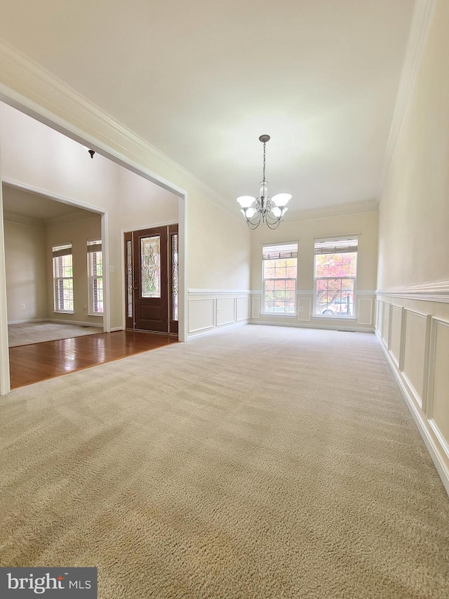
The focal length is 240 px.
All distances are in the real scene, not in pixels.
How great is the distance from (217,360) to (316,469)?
6.44 feet

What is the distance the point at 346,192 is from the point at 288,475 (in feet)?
17.2

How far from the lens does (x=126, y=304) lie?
5.68 metres

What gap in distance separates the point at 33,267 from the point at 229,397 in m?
7.74

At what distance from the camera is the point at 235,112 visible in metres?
2.66

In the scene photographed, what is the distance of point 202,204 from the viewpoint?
4656 millimetres

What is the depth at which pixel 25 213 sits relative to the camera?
6.47 meters

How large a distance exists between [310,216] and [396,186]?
3.03 meters

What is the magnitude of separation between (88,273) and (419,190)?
6.72 metres

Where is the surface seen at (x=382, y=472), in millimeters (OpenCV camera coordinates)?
(795, 875, 1209)

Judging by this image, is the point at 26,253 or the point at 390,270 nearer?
the point at 390,270

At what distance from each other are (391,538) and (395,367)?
6.78 feet

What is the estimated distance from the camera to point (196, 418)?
1.71 meters

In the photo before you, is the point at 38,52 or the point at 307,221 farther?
the point at 307,221

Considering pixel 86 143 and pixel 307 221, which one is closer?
pixel 86 143

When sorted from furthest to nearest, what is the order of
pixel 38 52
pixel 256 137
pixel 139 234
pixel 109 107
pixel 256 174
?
1. pixel 139 234
2. pixel 256 174
3. pixel 256 137
4. pixel 109 107
5. pixel 38 52

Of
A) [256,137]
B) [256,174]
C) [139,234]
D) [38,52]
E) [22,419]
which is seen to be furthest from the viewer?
[139,234]

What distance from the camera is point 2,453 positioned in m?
1.31

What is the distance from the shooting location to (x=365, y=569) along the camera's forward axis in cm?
78

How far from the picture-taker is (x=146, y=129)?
9.71 feet

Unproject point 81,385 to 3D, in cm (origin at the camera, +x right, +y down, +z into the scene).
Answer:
(-135, 81, 226)

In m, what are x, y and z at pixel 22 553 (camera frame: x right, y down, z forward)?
(-0.68, 0.85, 0.81)

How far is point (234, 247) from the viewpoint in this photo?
5879 mm
